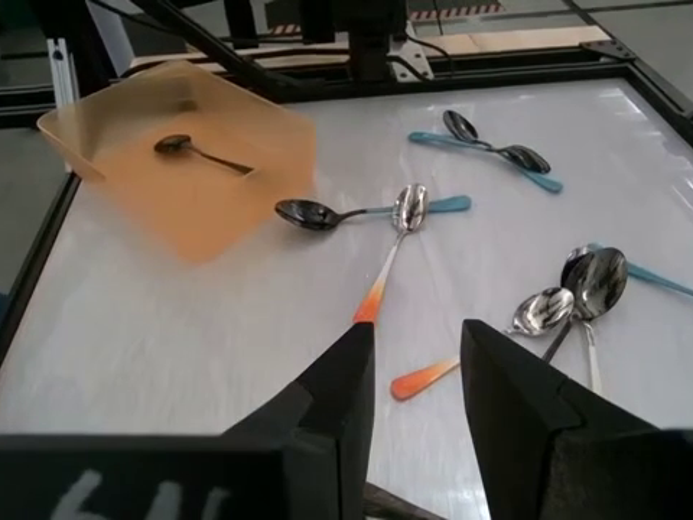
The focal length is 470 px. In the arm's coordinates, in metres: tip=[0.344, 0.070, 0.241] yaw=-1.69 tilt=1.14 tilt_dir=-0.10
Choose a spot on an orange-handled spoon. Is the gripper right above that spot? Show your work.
Orange-handled spoon: pixel (389, 260)
Going straight down, the gripper lands: below the picture
Offset right in the picture ≈ -0.003 m
Offset up in the picture ≈ 0.248 m
Picture right, in the arm's axes = (cos(yaw), sin(yaw)) = (cos(-1.69), sin(-1.69)) = (-0.119, -0.993)
Picture up, in the arm's axes = (-sin(yaw), cos(yaw)) = (0.993, -0.119)
Move = offset right * picture right + offset up * picture up = -0.003 * (-0.119, -0.993) + 0.248 * (0.993, -0.119) = (0.247, -0.027) m
Goal = tip + move = (0.344, 0.070) + (0.247, -0.027) = (0.591, 0.043) m
Length of the move = sqrt(0.247^2 + (-0.027)^2) = 0.248 m
Lined up (within 0.02 m)? 0.248 >= 0.02, so no
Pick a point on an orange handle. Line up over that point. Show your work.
Orange handle: pixel (423, 379)
Going straight down, the gripper lands: below the picture
Offset right in the picture ≈ 0.020 m
Offset up in the picture ≈ 0.125 m
Picture right, in the arm's axes = (cos(yaw), sin(yaw)) = (cos(-1.69), sin(-1.69)) = (-0.119, -0.993)
Picture up, in the arm's axes = (-sin(yaw), cos(yaw)) = (0.993, -0.119)
Move = offset right * picture right + offset up * picture up = 0.020 * (-0.119, -0.993) + 0.125 * (0.993, -0.119) = (0.122, -0.035) m
Goal = tip + move = (0.344, 0.070) + (0.122, -0.035) = (0.466, 0.035) m
Length of the move = sqrt(0.122^2 + (-0.035)^2) = 0.127 m
Lined up before moving (within 0.02 m)? 0.127 >= 0.02, so no
